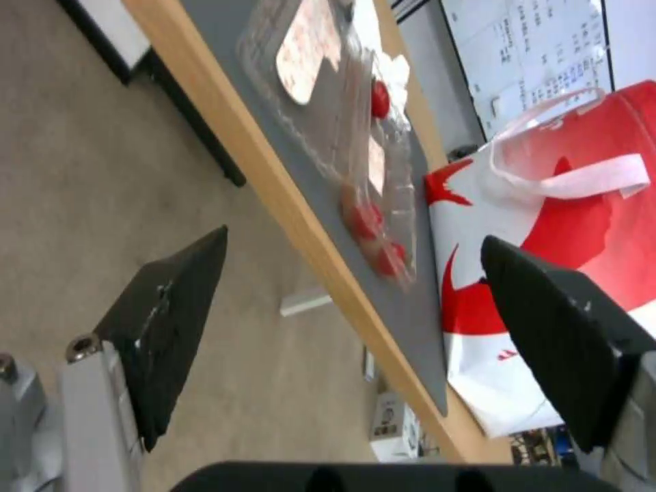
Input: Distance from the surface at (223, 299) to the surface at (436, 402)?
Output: 869 millimeters
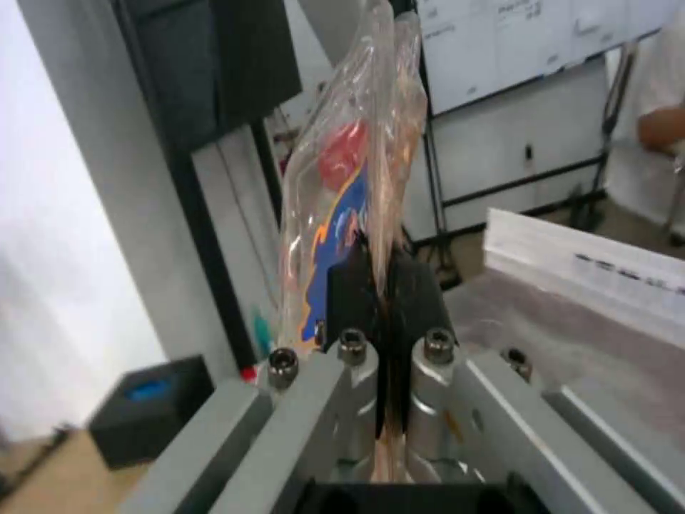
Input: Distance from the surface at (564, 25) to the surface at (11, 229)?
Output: 2976 millimeters
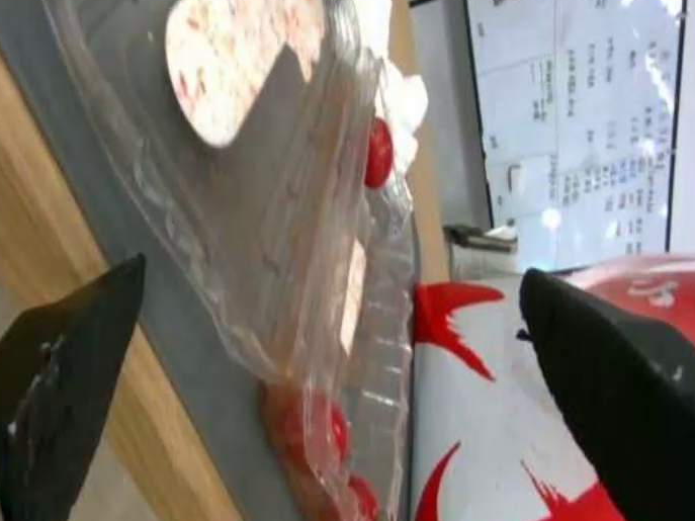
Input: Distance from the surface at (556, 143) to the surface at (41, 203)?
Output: 3275 millimeters
